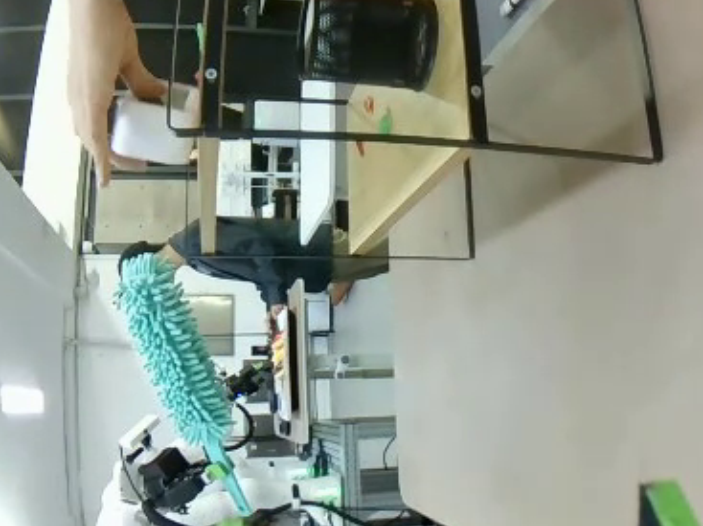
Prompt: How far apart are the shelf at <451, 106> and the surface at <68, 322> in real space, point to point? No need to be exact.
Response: around 5.52 m

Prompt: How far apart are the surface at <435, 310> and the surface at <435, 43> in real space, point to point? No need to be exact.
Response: around 0.56 m

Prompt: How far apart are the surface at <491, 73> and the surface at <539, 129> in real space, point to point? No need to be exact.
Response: around 0.16 m

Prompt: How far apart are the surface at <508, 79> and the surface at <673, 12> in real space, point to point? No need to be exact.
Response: around 0.31 m

